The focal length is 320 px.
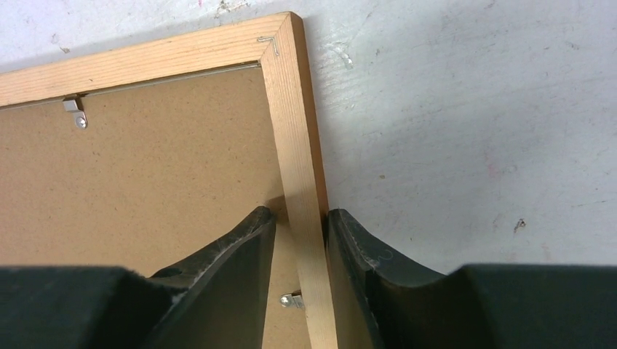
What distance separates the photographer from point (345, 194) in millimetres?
153

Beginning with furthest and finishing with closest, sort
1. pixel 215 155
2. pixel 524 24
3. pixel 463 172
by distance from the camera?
pixel 215 155 > pixel 463 172 > pixel 524 24

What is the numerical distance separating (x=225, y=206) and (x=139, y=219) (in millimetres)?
55

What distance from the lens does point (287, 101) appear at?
0.436ft

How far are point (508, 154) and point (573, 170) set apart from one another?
26 mm

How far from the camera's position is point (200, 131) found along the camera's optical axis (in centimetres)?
15.5

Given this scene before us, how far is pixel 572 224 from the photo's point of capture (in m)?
0.134

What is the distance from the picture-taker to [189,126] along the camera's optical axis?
0.512 ft

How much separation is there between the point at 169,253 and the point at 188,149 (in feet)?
0.212

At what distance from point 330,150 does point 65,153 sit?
0.494ft

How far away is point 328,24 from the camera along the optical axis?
5.21 inches

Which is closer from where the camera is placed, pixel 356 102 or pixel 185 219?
pixel 356 102

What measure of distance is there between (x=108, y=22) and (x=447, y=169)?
0.576 ft

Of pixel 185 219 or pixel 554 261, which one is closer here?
pixel 554 261

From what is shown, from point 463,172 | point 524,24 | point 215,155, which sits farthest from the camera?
point 215,155

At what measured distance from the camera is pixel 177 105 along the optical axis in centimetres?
15.4

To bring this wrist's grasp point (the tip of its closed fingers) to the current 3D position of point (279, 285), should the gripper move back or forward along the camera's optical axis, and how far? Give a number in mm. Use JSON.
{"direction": "forward", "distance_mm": 21}

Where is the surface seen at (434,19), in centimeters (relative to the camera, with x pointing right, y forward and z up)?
(5.0, 12.3, 6.1)

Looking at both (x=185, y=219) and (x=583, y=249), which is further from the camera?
(x=185, y=219)

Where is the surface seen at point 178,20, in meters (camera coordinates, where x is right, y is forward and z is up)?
(-0.059, 0.145, 0.071)

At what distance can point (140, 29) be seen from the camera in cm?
15.0

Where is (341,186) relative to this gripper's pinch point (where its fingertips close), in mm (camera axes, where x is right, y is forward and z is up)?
(20, 3, 12)

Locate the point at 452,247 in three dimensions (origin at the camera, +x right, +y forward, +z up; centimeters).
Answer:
(6.9, 14.9, -3.5)

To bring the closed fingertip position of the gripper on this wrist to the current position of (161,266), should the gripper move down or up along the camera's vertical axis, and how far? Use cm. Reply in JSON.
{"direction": "down", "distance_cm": 3.6}

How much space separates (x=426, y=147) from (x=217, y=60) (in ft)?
0.320

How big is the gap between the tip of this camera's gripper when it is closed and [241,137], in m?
0.046

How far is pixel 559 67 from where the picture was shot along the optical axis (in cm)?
11.9
